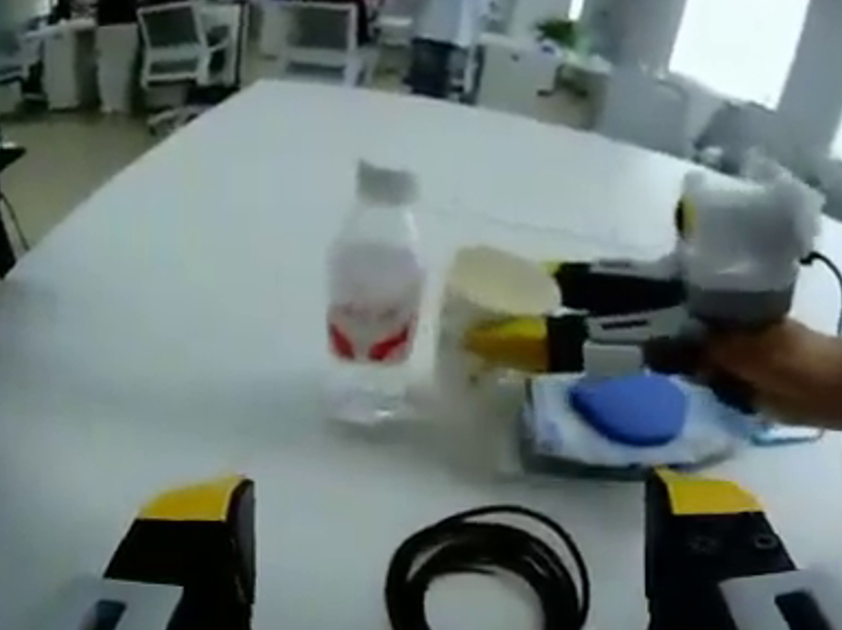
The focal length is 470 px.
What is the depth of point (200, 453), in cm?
25.6
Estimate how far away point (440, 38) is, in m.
2.393
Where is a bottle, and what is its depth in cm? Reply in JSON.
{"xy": [377, 265], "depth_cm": 23.4}
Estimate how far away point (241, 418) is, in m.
0.285
